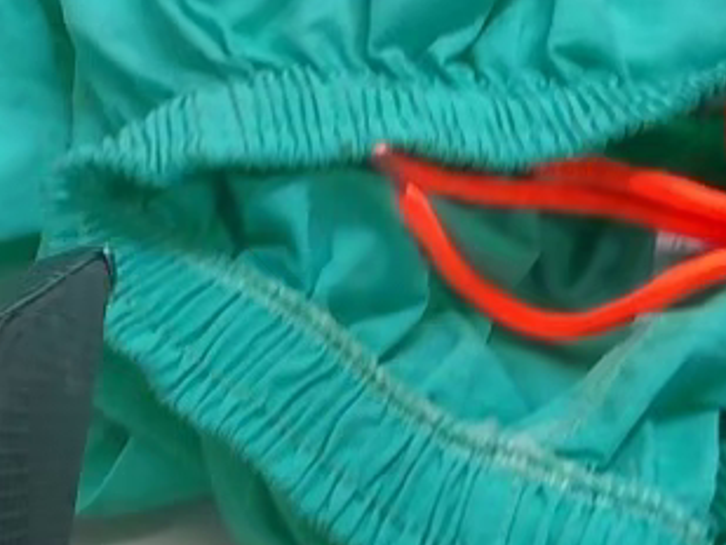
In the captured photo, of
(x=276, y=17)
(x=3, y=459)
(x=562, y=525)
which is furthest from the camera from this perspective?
(x=276, y=17)

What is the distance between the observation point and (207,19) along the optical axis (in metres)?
0.18

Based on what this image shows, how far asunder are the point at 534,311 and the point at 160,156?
79 millimetres

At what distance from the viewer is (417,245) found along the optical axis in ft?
0.58

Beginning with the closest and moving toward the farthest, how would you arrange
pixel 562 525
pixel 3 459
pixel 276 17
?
pixel 3 459 → pixel 562 525 → pixel 276 17

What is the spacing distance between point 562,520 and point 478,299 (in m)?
0.05

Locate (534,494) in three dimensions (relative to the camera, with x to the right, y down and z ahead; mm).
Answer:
(25, 33, 140)

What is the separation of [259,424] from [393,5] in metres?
0.09

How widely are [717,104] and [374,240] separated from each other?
0.08 meters

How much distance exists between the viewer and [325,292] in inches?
6.59

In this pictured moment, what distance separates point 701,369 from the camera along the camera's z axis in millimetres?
159

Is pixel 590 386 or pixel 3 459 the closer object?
pixel 3 459

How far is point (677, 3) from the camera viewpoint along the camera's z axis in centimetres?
21.5

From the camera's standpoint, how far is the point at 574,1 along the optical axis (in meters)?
0.20

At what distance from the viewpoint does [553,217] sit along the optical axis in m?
0.19

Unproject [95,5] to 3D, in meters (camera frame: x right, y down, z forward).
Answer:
(-0.054, -0.053, 0.178)

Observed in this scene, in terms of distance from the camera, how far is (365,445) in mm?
144

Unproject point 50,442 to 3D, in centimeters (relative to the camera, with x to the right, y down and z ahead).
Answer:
(-2.8, 1.5, 8.2)

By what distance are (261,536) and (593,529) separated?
5.2 centimetres

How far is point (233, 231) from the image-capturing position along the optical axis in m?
0.16

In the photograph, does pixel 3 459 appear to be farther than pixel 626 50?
No

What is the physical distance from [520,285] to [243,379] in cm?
6.7
